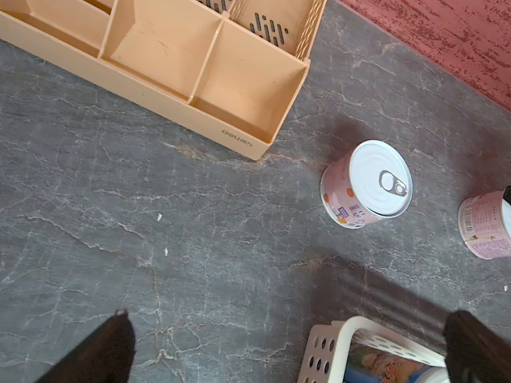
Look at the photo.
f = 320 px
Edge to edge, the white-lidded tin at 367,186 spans 9.4 centimeters.
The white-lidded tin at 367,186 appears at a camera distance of 31.4 centimeters.
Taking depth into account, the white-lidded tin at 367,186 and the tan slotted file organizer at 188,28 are 21.6 centimeters apart.
